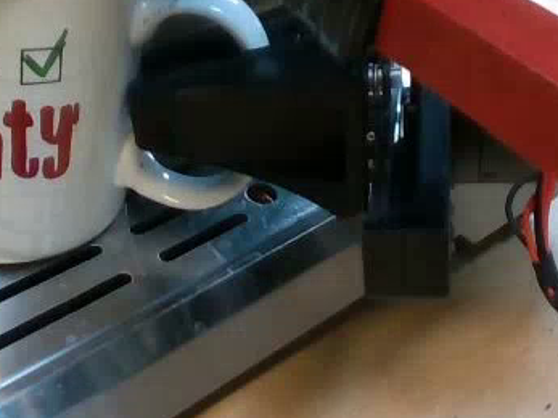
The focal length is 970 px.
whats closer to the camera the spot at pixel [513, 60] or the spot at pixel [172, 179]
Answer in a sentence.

Between the spot at pixel [513, 60] and the spot at pixel [172, 179], the one that comes first in depth is the spot at pixel [513, 60].

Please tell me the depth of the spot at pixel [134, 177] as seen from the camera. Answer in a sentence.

The scene depth at the spot at pixel [134, 177] is 29.4cm.

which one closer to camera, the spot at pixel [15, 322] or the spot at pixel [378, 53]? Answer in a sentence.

In the depth comparison of the spot at pixel [15, 322] and the spot at pixel [378, 53], the closer one is the spot at pixel [378, 53].

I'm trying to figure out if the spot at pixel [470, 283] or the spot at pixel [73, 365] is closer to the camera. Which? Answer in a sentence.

From the camera's viewpoint, the closer of the spot at pixel [470, 283] and the spot at pixel [73, 365] is the spot at pixel [73, 365].

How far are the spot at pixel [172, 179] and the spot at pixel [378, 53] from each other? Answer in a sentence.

The Euclidean distance from the spot at pixel [172, 179] to the spot at pixel [378, 53] measures 13.2cm.

